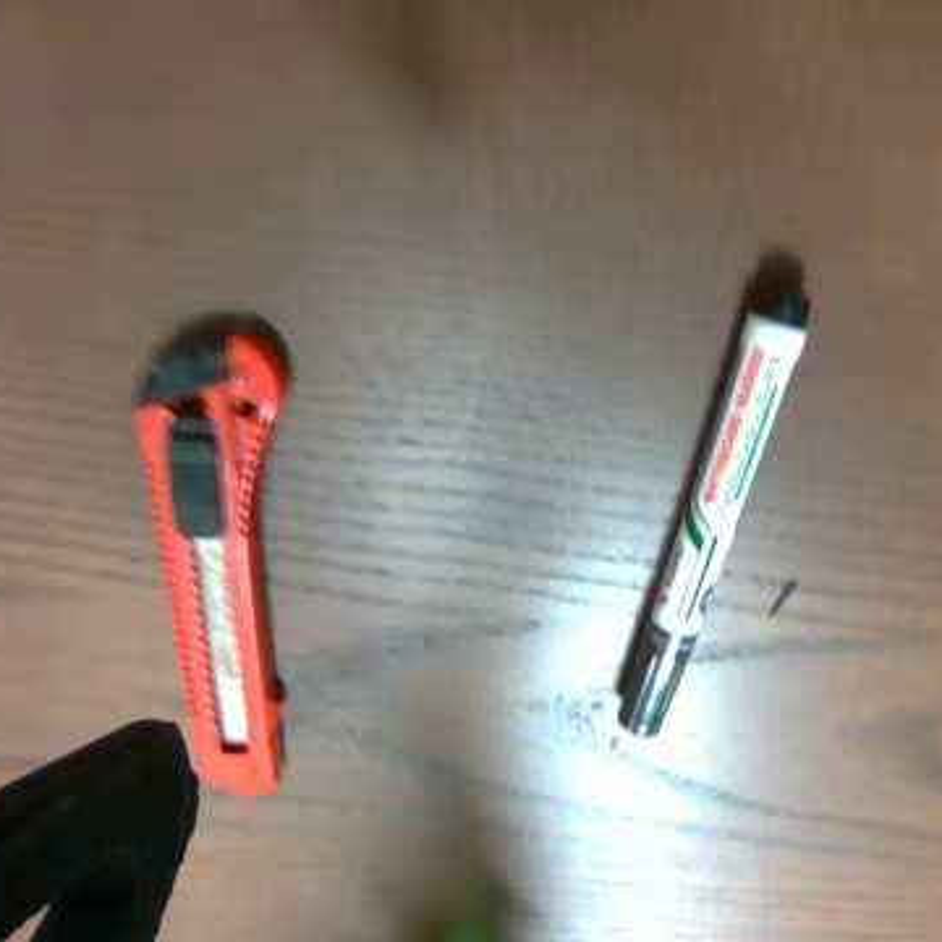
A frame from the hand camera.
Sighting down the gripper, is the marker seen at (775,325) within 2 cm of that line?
no

